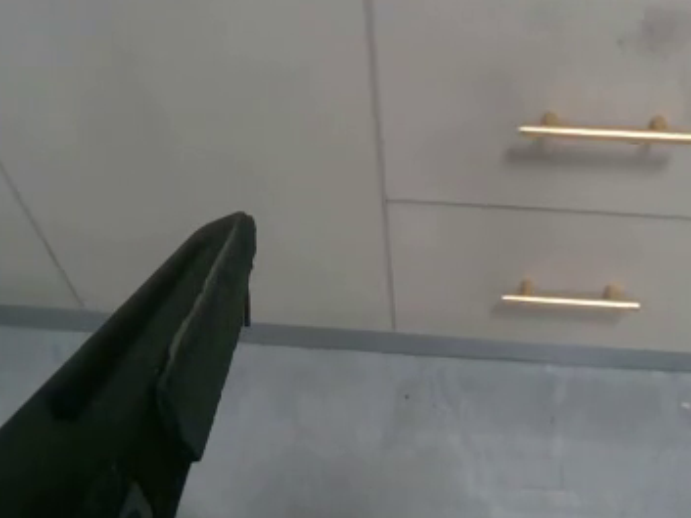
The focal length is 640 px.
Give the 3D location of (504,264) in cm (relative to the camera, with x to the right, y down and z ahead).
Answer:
(17.5, 0.6, 69.3)

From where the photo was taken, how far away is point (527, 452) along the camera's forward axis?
72.1 cm

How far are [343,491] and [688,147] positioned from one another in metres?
0.512

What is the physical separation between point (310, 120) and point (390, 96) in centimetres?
8.4

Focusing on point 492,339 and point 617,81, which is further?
point 492,339

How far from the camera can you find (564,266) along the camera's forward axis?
675 mm

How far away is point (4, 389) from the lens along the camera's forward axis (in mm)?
887

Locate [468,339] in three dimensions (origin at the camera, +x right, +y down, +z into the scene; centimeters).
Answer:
(15.8, 10.3, 81.1)

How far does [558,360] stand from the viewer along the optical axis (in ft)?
2.586

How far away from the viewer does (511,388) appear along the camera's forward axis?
2.538 ft

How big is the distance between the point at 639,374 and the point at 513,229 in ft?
0.904

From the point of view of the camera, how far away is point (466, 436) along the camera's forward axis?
2.448 feet

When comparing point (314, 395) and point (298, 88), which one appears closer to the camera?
point (298, 88)

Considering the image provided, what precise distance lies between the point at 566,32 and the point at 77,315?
0.741m

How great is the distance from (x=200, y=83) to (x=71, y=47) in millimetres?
114

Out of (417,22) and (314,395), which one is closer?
(417,22)

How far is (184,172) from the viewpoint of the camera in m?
0.694

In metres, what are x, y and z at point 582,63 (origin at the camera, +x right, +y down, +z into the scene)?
(0.195, -0.162, 0.503)

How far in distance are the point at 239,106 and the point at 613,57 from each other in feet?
1.109

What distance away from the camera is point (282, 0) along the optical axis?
0.529m

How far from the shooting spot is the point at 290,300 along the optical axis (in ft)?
2.681
